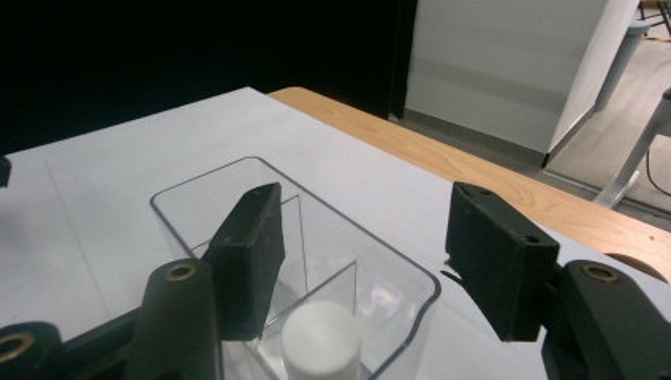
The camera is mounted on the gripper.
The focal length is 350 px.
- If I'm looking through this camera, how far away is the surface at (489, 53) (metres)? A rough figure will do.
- roughly 1.5 m
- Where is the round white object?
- It is inside the clear plastic container, between the gripper's fingers.
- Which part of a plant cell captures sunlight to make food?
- The chloroplast
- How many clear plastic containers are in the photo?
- There is one clear plastic container.
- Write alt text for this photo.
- A robot gripper's dark fingers reach over a see-through divided bin on a white-covered tabletop with a wooden edge.
